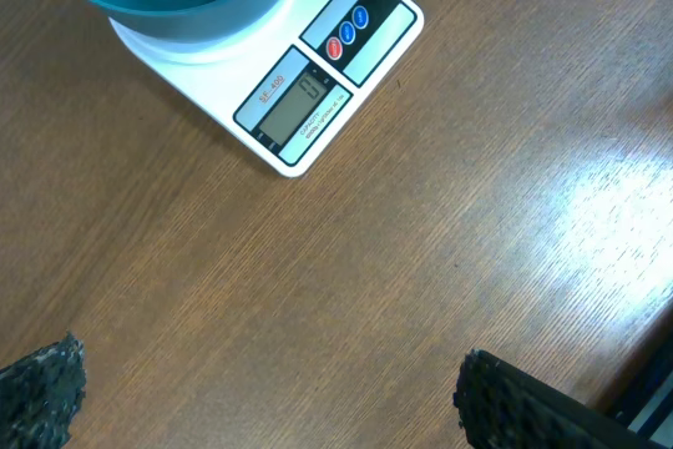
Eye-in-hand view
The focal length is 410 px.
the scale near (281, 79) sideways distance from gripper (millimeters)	3 to the right
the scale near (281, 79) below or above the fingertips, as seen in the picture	above
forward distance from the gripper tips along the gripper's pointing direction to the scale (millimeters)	228
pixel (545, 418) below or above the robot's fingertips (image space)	below
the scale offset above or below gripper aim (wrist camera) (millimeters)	39 up
